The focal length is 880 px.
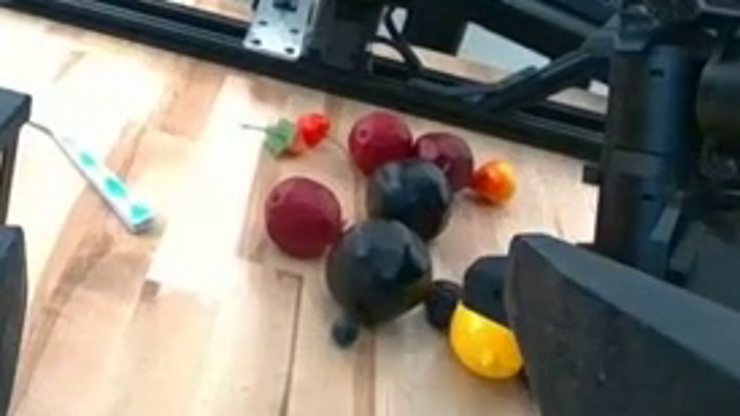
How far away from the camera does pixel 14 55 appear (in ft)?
2.01

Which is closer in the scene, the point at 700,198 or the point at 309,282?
the point at 700,198

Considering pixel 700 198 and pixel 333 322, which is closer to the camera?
pixel 700 198

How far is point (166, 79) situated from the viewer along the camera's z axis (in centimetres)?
64.9

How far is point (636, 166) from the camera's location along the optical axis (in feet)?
1.32

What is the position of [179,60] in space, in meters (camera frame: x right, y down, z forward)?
(-0.152, -0.117, 0.678)

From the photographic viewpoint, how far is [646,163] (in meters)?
0.40

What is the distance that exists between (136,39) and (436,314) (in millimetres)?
348

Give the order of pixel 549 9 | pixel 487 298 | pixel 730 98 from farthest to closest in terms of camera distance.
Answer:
1. pixel 549 9
2. pixel 487 298
3. pixel 730 98

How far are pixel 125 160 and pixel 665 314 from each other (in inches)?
19.83

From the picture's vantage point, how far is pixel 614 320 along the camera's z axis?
92mm

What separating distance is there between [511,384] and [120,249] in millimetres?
227

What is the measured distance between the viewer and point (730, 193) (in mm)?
403

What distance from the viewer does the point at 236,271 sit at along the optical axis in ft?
1.66

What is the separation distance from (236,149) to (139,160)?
7.4cm

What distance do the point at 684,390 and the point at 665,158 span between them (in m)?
0.33

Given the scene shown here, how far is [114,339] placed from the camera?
0.44 metres

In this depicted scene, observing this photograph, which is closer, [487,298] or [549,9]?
[487,298]

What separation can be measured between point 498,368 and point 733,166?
0.17 m

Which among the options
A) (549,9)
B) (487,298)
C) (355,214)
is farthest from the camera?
(549,9)

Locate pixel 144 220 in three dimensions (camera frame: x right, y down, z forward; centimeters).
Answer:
(-13.6, 0.8, 51.5)

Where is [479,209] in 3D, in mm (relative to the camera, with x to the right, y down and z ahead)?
(73, -1, 654)

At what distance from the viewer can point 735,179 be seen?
40.1 cm
